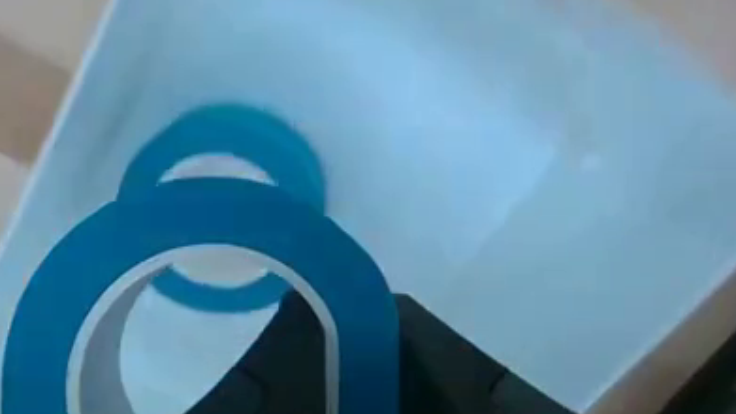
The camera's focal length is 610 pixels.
* **the point at column 61, row 147 camera distance (cm):** 19.5
* **the point at column 360, row 19 camera distance (cm):** 18.4
* **the point at column 518, row 170 → the blue tape roll at column 196, row 332 length (cm):** 12.0
* **direct distance the point at column 708, row 177–the point at column 448, row 181 (cm):** 8.2
* **the point at column 283, row 371 depth (from camera) (cm):** 7.3
* **the point at column 708, row 177 observed depth (cm):** 20.8
